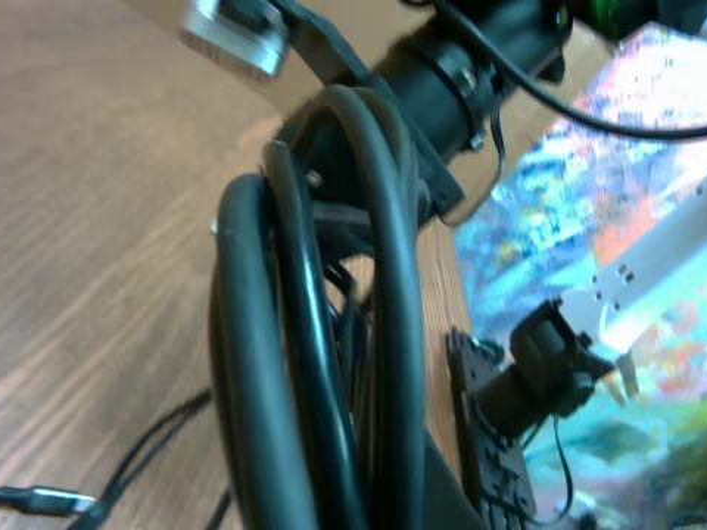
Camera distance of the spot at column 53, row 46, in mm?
599
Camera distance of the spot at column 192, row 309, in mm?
418
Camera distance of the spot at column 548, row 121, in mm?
885
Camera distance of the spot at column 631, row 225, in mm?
956
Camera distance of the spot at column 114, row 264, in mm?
404
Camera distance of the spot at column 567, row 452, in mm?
1401
